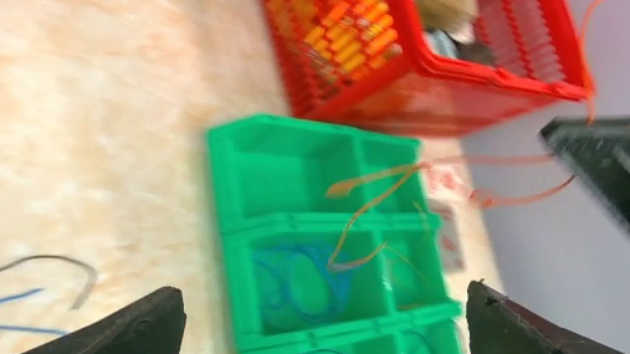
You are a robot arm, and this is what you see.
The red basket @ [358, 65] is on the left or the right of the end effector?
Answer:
right
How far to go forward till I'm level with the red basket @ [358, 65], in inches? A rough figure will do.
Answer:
16 inches
